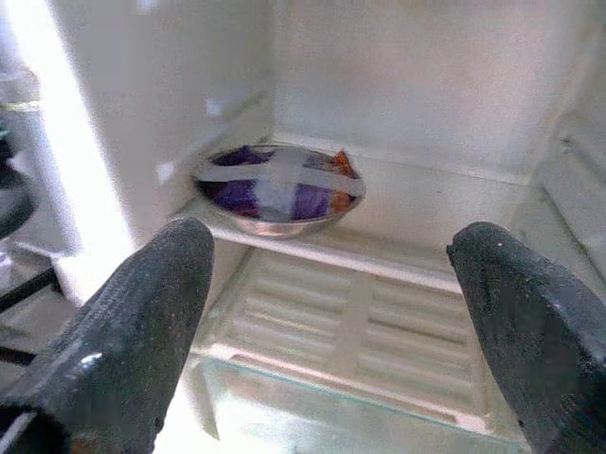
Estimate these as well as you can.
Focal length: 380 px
<question>Give me the depth of the bowl seen at (276, 187). In mm, please. Number only.</question>
<answer>321</answer>
<question>Give me the depth of the surface at (276, 262). In mm, please. Number only.</question>
<answer>526</answer>
<question>Give me the depth of the surface at (151, 162). In mm, please. Number only.</question>
<answer>289</answer>
<question>Give me the depth of the surface at (201, 406). In mm, please. Number only.</question>
<answer>478</answer>
<question>Give me the depth of the surface at (48, 151). In mm, please. Number only.</question>
<answer>209</answer>
<question>Give me the depth of the surface at (161, 392). In mm, please. Number only.</question>
<answer>72</answer>
<question>How far does the camera sit from the surface at (481, 433), in mm? Number only.</question>
<answer>348</answer>
